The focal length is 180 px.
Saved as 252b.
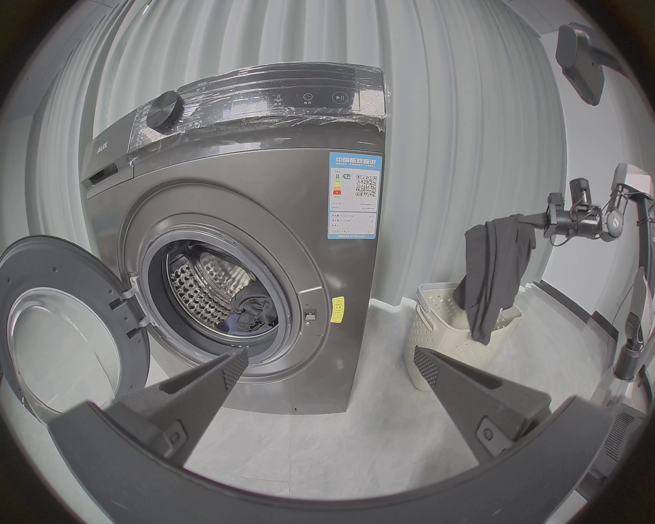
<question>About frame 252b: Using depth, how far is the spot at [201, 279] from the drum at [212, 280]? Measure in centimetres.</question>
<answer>4.2 centimeters.</answer>
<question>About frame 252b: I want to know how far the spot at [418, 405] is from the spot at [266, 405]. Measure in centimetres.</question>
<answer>52.9 centimeters.</answer>
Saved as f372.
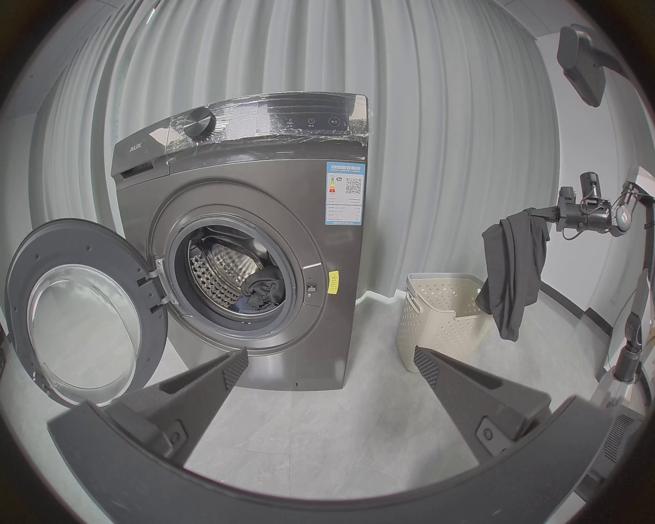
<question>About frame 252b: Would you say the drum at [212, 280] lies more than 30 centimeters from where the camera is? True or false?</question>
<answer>True.</answer>
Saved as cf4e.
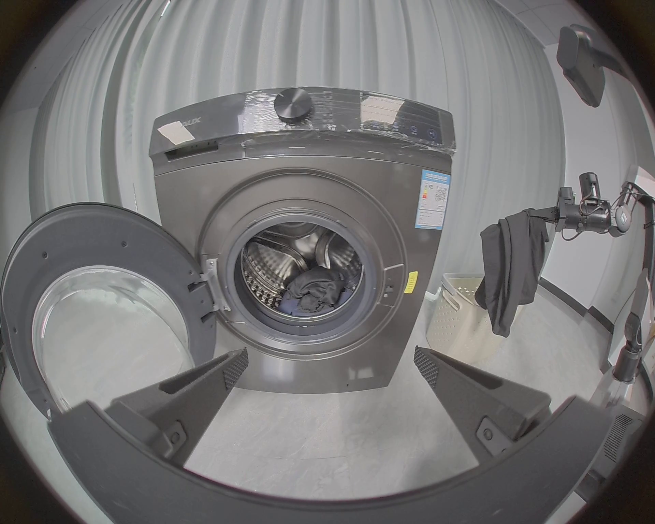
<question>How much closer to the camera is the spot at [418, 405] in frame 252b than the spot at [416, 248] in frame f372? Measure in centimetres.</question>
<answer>51.5 centimeters.</answer>
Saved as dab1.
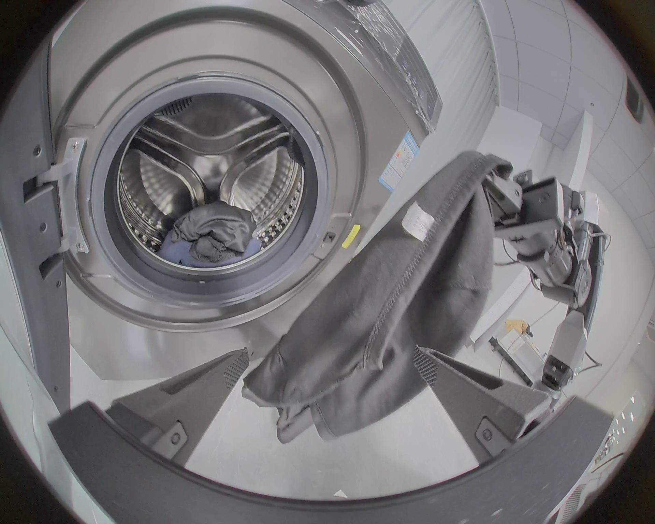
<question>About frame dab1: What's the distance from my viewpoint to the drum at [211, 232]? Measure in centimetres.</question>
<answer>32.3 centimeters.</answer>
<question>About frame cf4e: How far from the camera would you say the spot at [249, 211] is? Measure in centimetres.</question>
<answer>30.3 centimeters.</answer>
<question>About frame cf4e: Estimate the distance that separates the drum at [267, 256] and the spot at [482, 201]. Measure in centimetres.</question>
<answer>130.2 centimeters.</answer>
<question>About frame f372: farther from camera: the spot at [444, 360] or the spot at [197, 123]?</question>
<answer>The spot at [197, 123].</answer>
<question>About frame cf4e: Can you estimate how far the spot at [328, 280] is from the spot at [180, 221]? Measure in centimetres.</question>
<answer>40.8 centimeters.</answer>
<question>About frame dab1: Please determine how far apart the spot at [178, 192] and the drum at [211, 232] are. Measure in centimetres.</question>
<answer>18.5 centimeters.</answer>
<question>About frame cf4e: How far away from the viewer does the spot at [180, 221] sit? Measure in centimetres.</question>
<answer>28.9 centimeters.</answer>
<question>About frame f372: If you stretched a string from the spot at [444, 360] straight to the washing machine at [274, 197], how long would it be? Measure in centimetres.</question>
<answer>31.8 centimeters.</answer>
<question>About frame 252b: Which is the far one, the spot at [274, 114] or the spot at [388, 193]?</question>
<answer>The spot at [388, 193].</answer>
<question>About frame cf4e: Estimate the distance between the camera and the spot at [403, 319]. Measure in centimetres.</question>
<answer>41.5 centimeters.</answer>
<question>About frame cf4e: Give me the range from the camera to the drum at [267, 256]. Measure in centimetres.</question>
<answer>66.5 centimeters.</answer>
